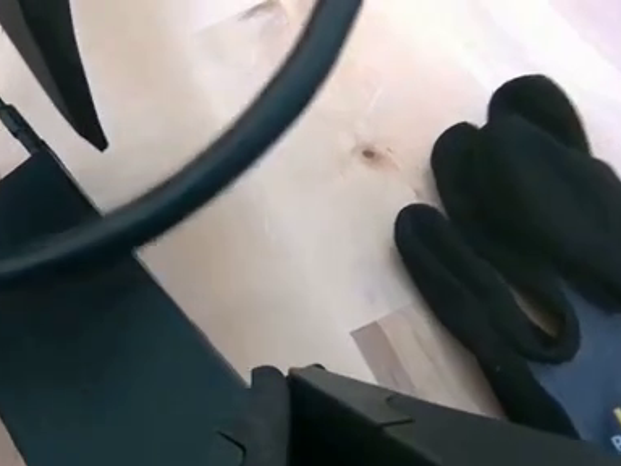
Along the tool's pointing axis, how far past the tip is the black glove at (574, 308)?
4.1cm
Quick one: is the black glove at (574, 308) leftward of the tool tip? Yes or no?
no
